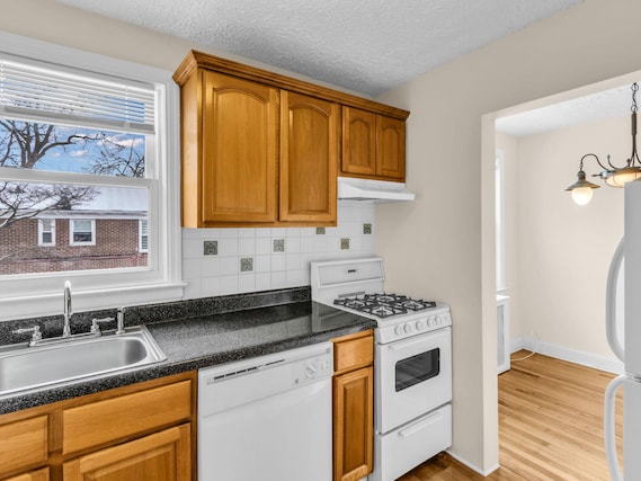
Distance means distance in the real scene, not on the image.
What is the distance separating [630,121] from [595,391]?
235 cm

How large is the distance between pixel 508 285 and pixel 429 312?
2.24 m

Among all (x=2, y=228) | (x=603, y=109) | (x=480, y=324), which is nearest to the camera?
(x=2, y=228)

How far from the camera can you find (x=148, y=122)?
193cm

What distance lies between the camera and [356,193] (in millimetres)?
2131

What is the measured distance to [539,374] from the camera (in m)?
3.39

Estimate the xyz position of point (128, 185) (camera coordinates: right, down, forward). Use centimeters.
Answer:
(-100, -29, 188)

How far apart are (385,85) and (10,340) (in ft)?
8.35

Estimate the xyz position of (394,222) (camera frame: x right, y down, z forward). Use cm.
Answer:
(54, -13, 263)

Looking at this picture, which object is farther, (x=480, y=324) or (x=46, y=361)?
(x=480, y=324)

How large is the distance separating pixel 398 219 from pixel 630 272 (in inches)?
68.5

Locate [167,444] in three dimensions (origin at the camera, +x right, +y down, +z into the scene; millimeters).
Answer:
(-569, 757, 1344)

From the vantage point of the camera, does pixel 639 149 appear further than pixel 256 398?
Yes

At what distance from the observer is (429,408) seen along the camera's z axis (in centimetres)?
212

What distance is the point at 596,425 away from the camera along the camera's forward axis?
253 cm

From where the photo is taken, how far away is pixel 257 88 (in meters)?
1.84

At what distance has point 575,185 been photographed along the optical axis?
2.58 meters

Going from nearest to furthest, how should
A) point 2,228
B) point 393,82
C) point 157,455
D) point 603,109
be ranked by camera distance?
point 157,455 → point 2,228 → point 393,82 → point 603,109

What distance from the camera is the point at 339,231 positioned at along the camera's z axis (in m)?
2.61

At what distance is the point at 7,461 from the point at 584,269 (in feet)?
14.2

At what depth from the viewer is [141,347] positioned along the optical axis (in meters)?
1.64

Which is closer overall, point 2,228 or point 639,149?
point 2,228

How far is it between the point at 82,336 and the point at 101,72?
1.25 m
